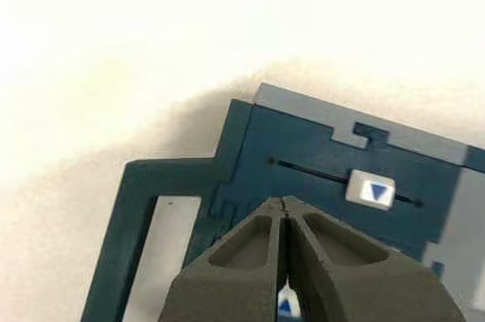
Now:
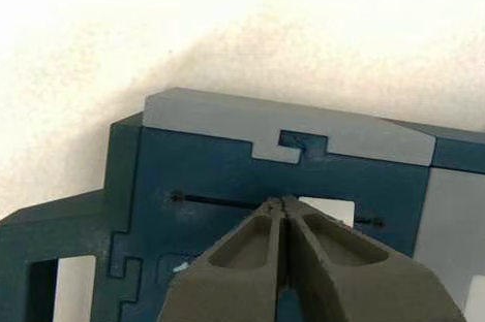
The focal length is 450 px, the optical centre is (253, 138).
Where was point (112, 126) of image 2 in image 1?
[232, 101]
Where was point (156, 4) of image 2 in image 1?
[247, 27]
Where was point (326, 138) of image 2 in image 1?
[387, 133]
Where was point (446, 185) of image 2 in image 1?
[472, 182]
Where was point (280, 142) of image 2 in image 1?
[354, 131]
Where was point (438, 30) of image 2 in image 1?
[467, 79]
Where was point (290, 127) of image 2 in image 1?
[362, 121]
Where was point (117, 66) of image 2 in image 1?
[208, 70]
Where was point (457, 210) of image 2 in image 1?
[479, 203]
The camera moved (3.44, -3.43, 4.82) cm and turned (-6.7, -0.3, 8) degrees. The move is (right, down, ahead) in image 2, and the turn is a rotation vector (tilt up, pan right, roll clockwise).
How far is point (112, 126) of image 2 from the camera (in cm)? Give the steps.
In image 1: (232, 101)
Lens distortion: small
Without the rotation = (232, 101) rotated by (6.7, 0.3, -8) degrees = (225, 51)
Parallax in x = 225 - 112 = 113 px
Pixels from centre = 225 - 253 = -28 px
Depth = (focal length * move right - pixels from centre * move ahead) / parallax = (450 * 3.44 - (-28) * 4.82) / 113 = (1548 - (-134.96)) / 113 = 1682.96 / 113 = 14.9 cm
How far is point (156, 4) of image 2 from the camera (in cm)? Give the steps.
In image 1: (247, 27)
Lens distortion: small
Without the rotation = (247, 27) rotated by (6.7, 0.3, -8) degrees = (229, -29)
Parallax in x = 229 - 156 = 73 px
Pixels from centre = 229 - 253 = -24 px
Depth = (focal length * move right - pixels from centre * move ahead) / parallax = (450 * 3.44 - (-24) * 4.82) / 73 = (1548 - (-115.68)) / 73 = 1663.68 / 73 = 22.8 cm
